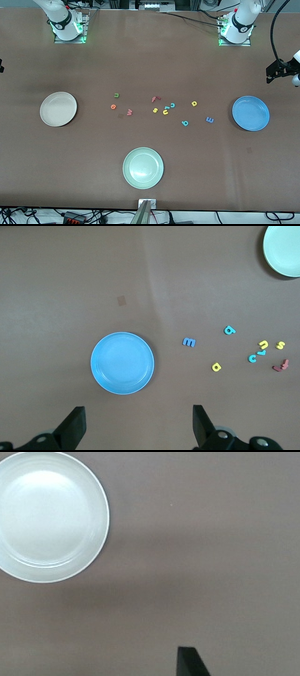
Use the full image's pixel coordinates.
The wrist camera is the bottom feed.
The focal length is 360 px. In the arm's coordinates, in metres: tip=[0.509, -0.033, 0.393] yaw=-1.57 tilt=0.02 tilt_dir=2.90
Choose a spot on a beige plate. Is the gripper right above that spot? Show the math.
Beige plate: pixel (41, 515)
Spot straight below the gripper: (89, 528)
Gap right in the image ≈ -0.072 m
Gap up in the image ≈ 0.020 m
Image right, in the arm's axes = (cos(yaw), sin(yaw)) = (cos(-1.57), sin(-1.57)) = (0.001, -1.000)
Image up, in the arm's axes = (-sin(yaw), cos(yaw)) = (1.000, 0.001)
Move = gap right × image right + gap up × image up = -0.072 × (0.001, -1.000) + 0.020 × (1.000, 0.001) = (0.020, 0.072) m
Target = tip + move = (0.509, -0.033) + (0.020, 0.072) = (0.529, 0.039) m
Length of the move = √(0.020² + 0.072²) = 0.075 m
Lined up (within 0.02 m)? 0.075 ≥ 0.02, so no
